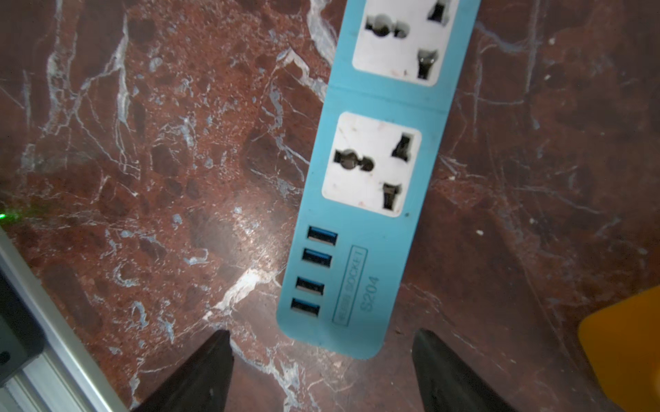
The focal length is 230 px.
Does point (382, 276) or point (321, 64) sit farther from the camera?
point (321, 64)

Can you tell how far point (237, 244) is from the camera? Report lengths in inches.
5

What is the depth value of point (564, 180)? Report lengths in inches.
5

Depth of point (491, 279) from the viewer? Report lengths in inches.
5

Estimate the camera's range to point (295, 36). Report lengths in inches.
5

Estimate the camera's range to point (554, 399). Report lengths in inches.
5

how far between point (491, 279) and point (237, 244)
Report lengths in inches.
6

